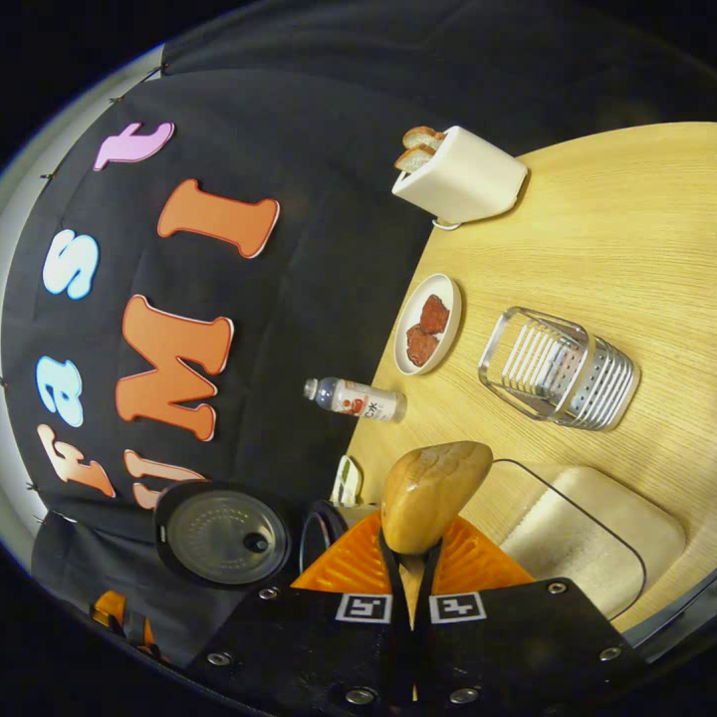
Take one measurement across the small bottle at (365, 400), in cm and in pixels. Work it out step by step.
Physical size ~ 18.7 cm
Edges: (305, 388), (404, 409)
Apparent size = sqrt((404 - 305)**2 + (409 - 388)**2) = 101 px
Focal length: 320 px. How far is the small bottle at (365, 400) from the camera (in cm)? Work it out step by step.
Distance from the camera = focal length * physical size / apparent size = 320 * 18.7 / 101 = 59.2 cm
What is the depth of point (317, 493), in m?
0.92
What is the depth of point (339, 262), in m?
0.73
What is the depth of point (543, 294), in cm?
35.8
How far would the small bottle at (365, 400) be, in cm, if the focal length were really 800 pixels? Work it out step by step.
Distance from the camera = focal length * physical size / apparent size = 800 * 18.7 / 101 = 148.1 cm
